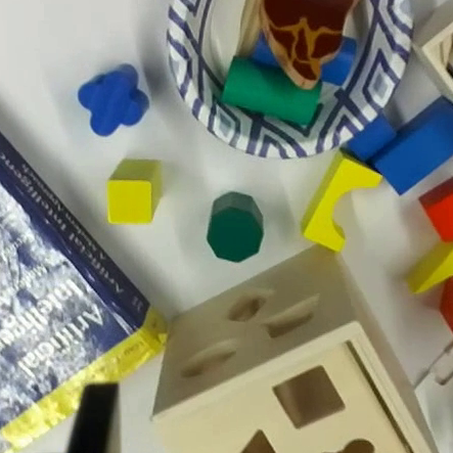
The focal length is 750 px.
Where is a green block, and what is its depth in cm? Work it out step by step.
Position in the image: (235, 226)
Edges: (229, 261), (243, 193)
Size in the image = sqrt((243 - 229)^2 + (261 - 193)^2) = 69 px
True size: about 4.9 cm
Depth = focal length * true size / size in the image = 750 * 4.9 / 69 = 53.3 cm
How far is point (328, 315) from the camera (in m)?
0.45
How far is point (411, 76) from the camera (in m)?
0.51
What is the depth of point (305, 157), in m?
0.53
